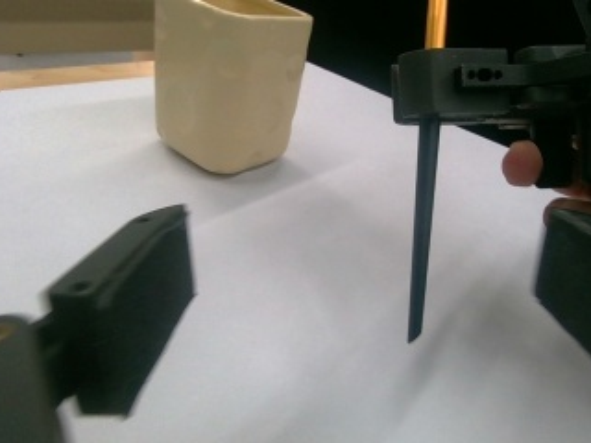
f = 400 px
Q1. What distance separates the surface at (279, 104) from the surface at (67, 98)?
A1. Around 19.5 cm, point to point.

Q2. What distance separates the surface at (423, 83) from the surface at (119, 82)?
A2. Around 35.0 cm, point to point.

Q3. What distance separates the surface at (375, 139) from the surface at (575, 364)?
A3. Around 26.4 cm, point to point.

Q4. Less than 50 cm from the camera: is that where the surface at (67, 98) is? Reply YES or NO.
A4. YES

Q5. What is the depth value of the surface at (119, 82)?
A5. Estimated at 39.7 cm.

